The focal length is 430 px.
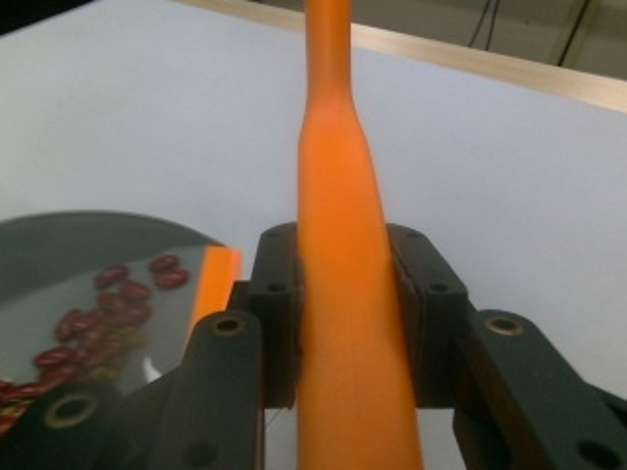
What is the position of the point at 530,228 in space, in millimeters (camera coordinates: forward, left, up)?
(225, -113, 4)

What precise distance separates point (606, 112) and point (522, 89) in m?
0.059

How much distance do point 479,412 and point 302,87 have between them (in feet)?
0.991

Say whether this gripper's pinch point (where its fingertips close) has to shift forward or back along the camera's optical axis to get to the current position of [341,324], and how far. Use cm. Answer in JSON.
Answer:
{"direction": "back", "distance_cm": 3.0}

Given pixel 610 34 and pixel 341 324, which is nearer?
pixel 341 324

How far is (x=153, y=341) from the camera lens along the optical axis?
6.99 inches

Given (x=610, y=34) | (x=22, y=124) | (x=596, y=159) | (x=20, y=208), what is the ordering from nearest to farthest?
(x=20, y=208) < (x=596, y=159) < (x=22, y=124) < (x=610, y=34)

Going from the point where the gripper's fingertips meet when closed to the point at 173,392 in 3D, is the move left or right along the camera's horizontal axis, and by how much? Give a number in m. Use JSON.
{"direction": "left", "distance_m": 0.024}

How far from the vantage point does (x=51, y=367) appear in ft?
0.553

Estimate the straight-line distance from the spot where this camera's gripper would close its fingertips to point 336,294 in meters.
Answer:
0.027

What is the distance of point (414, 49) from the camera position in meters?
0.425

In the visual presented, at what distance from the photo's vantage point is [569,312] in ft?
0.621

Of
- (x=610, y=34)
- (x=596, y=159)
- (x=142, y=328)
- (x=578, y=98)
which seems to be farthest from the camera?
(x=610, y=34)

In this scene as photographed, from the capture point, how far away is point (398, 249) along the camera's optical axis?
0.307 ft

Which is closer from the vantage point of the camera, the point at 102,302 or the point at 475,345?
the point at 475,345

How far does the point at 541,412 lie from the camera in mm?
52

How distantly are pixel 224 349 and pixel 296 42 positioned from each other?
1.249 feet

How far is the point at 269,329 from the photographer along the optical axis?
0.251 feet

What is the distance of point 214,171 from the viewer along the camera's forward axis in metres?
0.259

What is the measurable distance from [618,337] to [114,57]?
1.353 ft

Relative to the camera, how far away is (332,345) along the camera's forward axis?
0.263 ft

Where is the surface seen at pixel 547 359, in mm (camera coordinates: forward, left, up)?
(62, -34, -18)

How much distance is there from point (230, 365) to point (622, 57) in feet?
4.908

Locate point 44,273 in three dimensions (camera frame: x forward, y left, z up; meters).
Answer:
(0.195, 0.127, -0.018)

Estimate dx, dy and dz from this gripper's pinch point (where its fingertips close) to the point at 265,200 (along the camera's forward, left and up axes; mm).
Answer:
(127, 33, 26)

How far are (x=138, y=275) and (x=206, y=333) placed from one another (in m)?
0.150

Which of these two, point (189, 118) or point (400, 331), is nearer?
point (400, 331)
